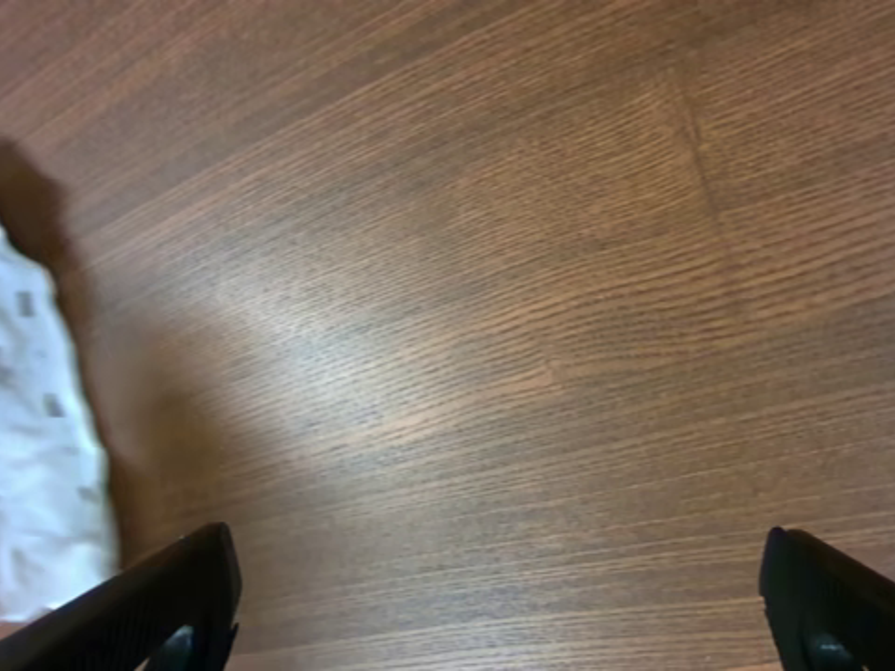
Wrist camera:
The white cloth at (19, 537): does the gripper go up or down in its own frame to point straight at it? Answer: down
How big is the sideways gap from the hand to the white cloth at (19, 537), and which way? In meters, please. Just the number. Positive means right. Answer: -0.273
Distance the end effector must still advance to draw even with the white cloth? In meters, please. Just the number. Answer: 0.179
